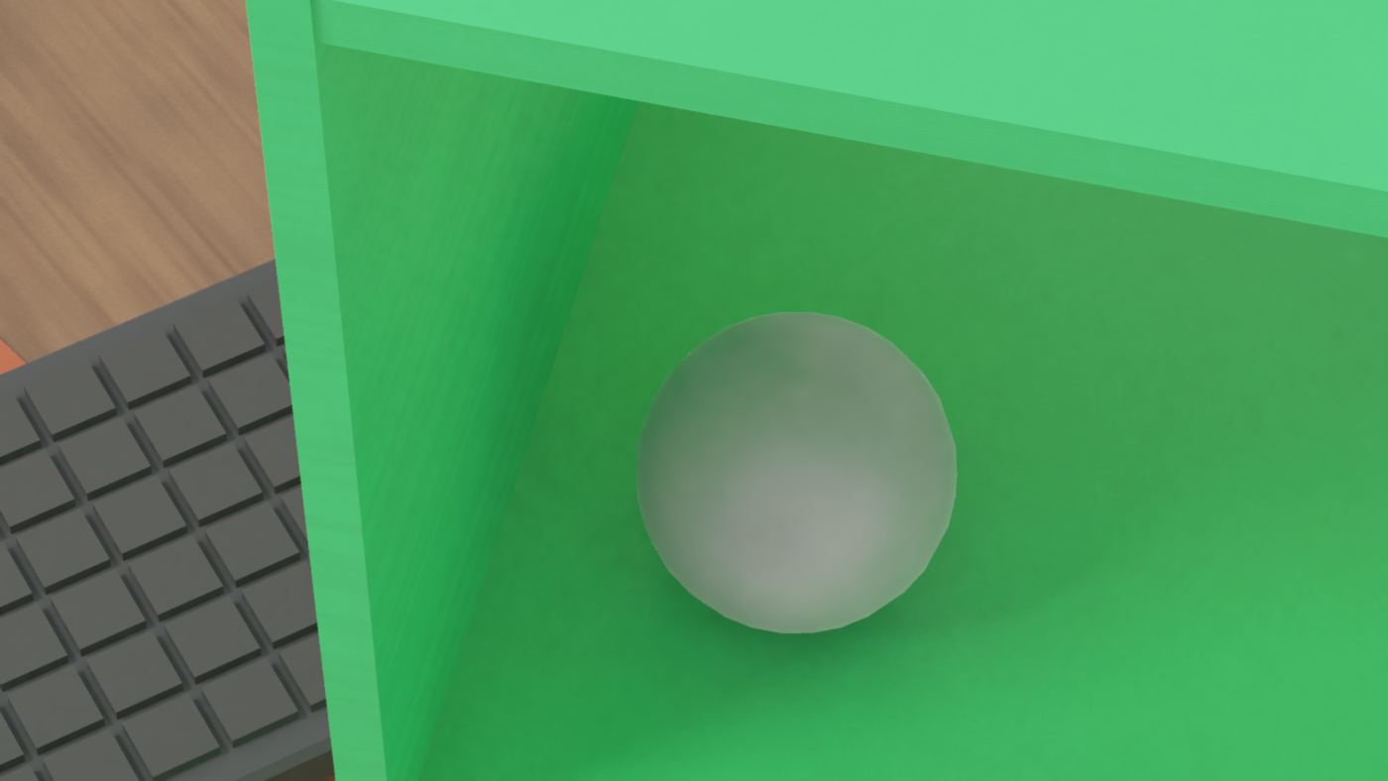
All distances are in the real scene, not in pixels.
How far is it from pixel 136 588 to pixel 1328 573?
44.4cm

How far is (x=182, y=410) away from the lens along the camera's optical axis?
1030 millimetres

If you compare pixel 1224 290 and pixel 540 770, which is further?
pixel 1224 290

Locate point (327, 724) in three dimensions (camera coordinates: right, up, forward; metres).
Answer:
(-0.080, -0.073, 0.982)

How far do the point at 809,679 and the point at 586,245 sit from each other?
0.08 meters

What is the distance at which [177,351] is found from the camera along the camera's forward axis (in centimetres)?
104.4

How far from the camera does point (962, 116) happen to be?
44.5 cm

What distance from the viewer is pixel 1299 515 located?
619 millimetres

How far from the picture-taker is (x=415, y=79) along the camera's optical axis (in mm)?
510

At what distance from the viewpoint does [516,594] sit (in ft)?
2.00

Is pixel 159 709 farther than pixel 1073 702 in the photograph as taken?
Yes

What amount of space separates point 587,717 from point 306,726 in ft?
1.28

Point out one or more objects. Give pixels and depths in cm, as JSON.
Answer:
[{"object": "ball", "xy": [796, 472], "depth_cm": 57.6}]

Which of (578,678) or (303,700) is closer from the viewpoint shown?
(578,678)

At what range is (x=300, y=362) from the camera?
1.652 feet

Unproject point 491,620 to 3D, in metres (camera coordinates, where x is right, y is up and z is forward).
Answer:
(-0.028, -0.031, 0.609)

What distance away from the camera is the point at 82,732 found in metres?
0.98
